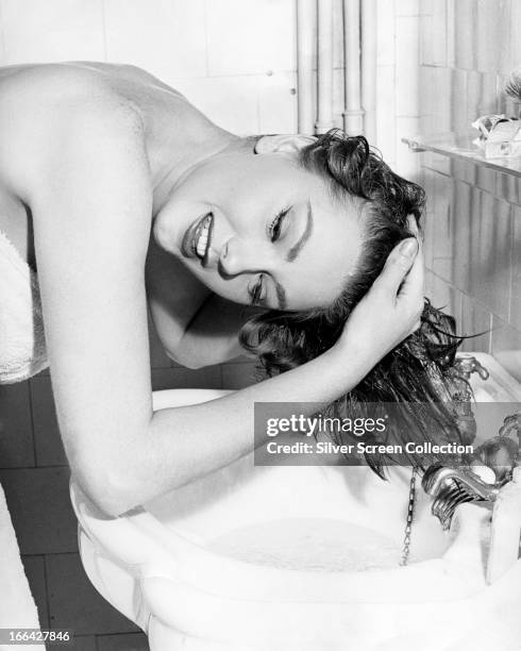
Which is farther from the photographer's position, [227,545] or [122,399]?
[227,545]

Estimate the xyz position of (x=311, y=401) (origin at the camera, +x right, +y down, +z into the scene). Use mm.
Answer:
(60, 91, 1012)

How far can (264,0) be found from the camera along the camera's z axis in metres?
1.95

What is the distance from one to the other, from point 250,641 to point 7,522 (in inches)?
16.8

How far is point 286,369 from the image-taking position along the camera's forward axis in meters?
1.26

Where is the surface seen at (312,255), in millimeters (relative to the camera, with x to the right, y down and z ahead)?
(62, -83, 1012)

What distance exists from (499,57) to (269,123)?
67 cm

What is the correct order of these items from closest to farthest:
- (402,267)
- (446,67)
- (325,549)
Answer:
(402,267) → (325,549) → (446,67)

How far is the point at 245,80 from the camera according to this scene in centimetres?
198

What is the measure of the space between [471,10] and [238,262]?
3.01ft

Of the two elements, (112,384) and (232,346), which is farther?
(232,346)

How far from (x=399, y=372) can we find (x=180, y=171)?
411 mm

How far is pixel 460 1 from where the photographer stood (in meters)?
1.69

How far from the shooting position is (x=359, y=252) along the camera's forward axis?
1046 mm

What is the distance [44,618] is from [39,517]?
0.25m

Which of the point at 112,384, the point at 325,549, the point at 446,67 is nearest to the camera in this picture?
the point at 112,384

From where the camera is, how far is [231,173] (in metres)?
1.05

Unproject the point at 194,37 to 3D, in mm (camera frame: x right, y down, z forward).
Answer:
(-153, -663, 1952)

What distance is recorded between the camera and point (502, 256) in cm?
147

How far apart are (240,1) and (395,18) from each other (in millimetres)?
359

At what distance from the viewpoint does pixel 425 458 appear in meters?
1.19

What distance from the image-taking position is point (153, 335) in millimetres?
2100

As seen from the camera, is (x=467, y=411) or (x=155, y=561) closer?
(x=155, y=561)
